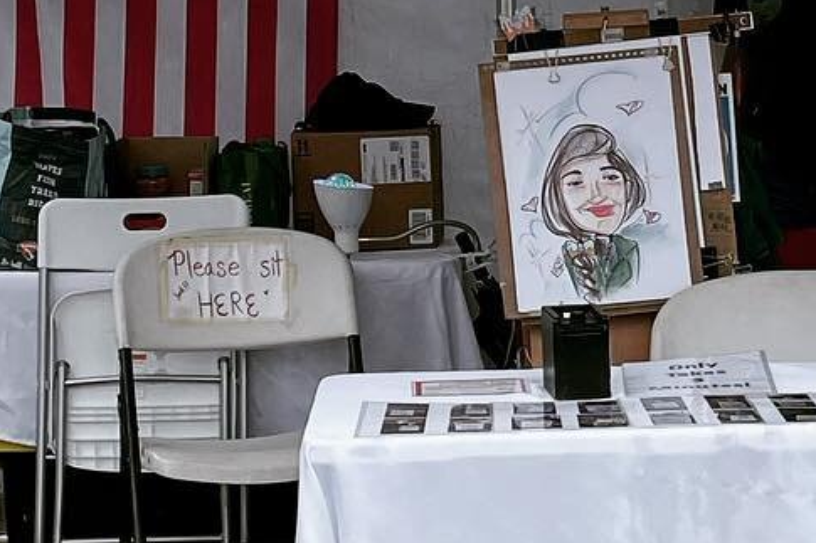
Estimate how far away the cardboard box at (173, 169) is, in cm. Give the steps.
Opposite edges: (115, 157), (215, 157)
Physical size ≈ 27.4 cm
Size in pixels = 215 − 115 = 100 px
Focal length ≈ 2490 px
Distance from the camera = focal length × physical size ÷ size in pixels = 2490 × 27.4 ÷ 100 = 682.3 cm
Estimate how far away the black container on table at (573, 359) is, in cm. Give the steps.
Opposite edges: (578, 305), (578, 401)
Physical size ≈ 16.8 cm
Size in pixels = 401 − 305 = 96 px
Distance from the camera = focal length × physical size ÷ size in pixels = 2490 × 16.8 ÷ 96 = 435.8 cm
